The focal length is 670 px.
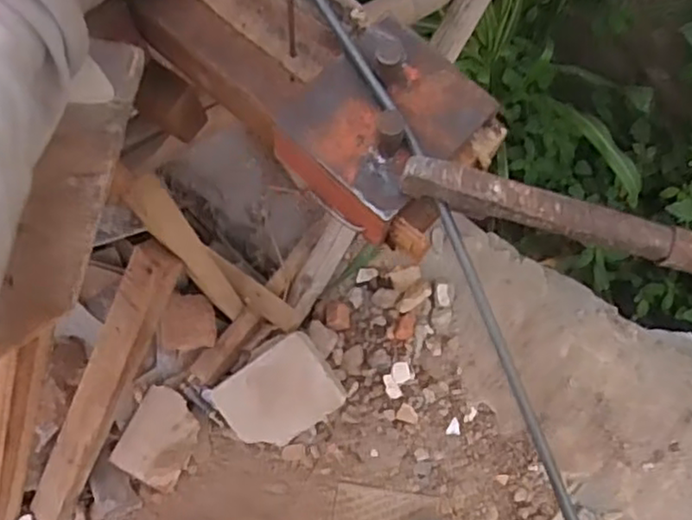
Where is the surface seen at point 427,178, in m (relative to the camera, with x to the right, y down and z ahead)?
(0.041, -0.041, 0.338)

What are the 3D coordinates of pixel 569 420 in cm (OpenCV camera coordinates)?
(43.9, 31.5, 130.1)

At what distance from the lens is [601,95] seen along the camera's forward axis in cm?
166.5

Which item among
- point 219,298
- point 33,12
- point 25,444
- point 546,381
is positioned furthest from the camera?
point 546,381

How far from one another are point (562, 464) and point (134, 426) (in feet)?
2.694

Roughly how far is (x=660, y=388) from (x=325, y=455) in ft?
2.170

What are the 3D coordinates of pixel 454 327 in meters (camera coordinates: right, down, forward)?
(0.214, 0.133, 1.314)

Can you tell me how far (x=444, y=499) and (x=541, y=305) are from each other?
0.421 m

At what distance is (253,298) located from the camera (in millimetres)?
1194

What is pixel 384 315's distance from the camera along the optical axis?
4.299ft

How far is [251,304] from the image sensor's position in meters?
1.261

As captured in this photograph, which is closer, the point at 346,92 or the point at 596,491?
the point at 346,92

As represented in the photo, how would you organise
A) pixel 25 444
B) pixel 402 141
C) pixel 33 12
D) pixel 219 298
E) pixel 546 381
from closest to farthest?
pixel 33 12 < pixel 402 141 < pixel 25 444 < pixel 219 298 < pixel 546 381

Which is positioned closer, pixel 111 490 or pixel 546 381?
pixel 111 490

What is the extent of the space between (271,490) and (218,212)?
0.583 meters

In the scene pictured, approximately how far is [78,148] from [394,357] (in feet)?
3.205

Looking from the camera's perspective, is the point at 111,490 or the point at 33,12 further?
the point at 111,490

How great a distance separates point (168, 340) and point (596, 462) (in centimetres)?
83.8

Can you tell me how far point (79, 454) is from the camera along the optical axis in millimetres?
1107

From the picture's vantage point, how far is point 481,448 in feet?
4.202

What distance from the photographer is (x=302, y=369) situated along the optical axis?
1201 millimetres

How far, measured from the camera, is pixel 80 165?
37.9 cm

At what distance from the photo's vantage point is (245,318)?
1.270 m
